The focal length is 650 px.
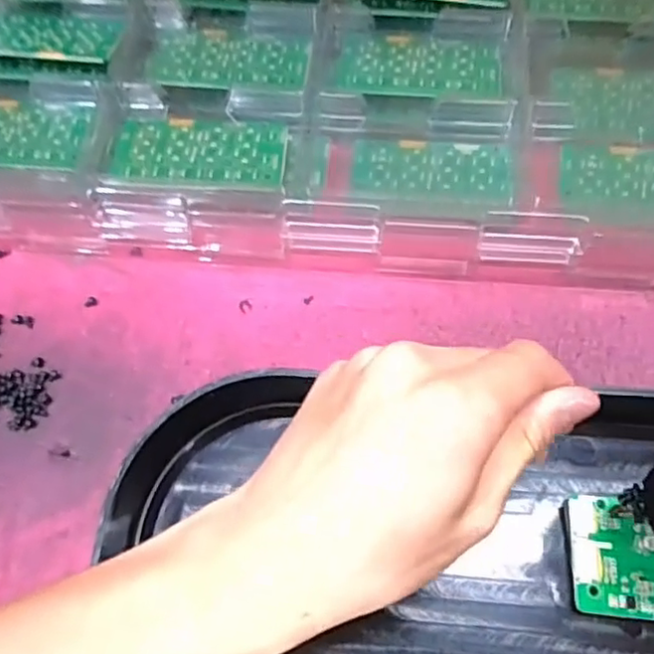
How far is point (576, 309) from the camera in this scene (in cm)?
33.8

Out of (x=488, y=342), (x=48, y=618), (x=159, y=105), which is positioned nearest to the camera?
(x=48, y=618)

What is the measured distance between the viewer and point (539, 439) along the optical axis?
21.5 cm

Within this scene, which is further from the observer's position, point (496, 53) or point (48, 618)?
point (496, 53)

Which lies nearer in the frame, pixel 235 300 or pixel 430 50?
pixel 235 300

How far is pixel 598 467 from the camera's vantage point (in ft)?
0.985

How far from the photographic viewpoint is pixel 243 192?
34.5 cm

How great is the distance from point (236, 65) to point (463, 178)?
154mm

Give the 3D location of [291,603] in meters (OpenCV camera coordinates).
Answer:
(-0.011, 0.083, 0.196)

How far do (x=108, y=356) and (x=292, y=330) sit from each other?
9.7 cm

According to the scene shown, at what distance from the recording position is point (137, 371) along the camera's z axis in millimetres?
335

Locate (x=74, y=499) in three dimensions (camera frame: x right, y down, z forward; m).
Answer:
(-0.120, 0.082, 0.310)

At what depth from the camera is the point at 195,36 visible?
40.0 centimetres

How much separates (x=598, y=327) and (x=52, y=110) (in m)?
0.327

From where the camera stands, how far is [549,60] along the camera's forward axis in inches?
15.83

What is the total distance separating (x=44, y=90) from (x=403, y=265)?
0.234 metres

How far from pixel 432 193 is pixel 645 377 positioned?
0.479 feet

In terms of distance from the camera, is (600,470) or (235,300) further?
(235,300)

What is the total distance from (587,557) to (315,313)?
0.559 ft

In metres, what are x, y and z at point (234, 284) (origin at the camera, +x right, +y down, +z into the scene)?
(-0.050, -0.023, 0.350)

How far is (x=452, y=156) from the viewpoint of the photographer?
14.54 inches

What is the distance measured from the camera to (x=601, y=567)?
0.274 m

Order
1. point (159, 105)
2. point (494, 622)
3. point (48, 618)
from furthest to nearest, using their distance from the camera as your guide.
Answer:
point (159, 105)
point (494, 622)
point (48, 618)
